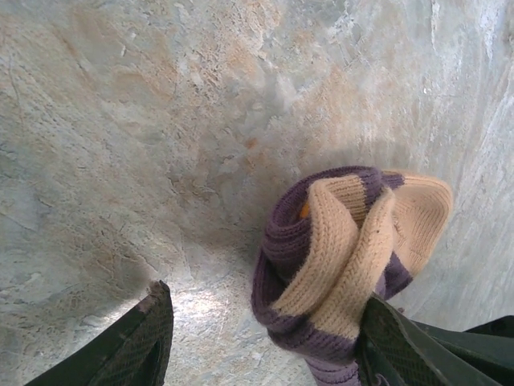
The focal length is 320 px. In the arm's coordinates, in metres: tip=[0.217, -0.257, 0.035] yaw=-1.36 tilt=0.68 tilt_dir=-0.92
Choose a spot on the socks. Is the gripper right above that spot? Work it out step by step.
Socks: at (345, 257)
Where the gripper would land: (260, 302)
Error right in the picture ≈ 0.020 m
Error up in the picture ≈ 0.014 m
Picture right, in the arm's axes = (cos(yaw), sin(yaw)) = (cos(-1.36), sin(-1.36)) = (0.209, -0.978)
Picture up, in the arm's axes = (-sin(yaw), cos(yaw)) = (0.978, 0.209)
Move = error right × picture right + error up × picture up = 0.020 × (0.209, -0.978) + 0.014 × (0.978, 0.209) = (0.018, -0.017) m
Target = tip + move = (0.217, -0.257) + (0.018, -0.017) = (0.235, -0.274) m
Length of the move = √(0.018² + (-0.017)²) = 0.025 m
Lined up (within 0.02 m)? 0.025 ≥ 0.02, so no
